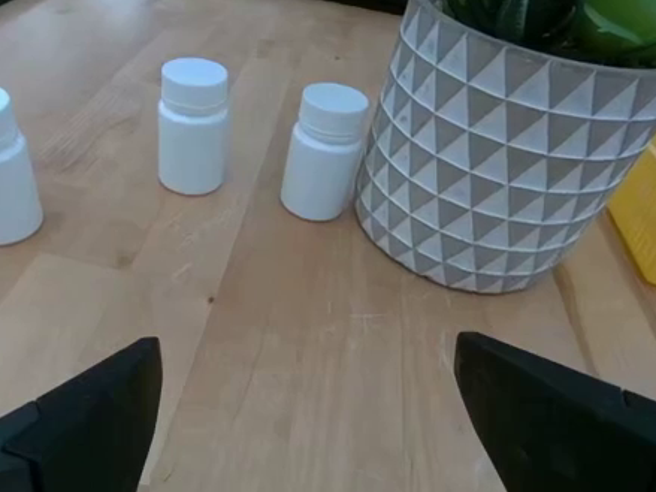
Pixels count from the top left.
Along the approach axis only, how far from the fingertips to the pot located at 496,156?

11.8 centimetres

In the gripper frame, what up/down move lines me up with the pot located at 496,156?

2.8 centimetres up

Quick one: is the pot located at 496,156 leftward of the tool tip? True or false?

false

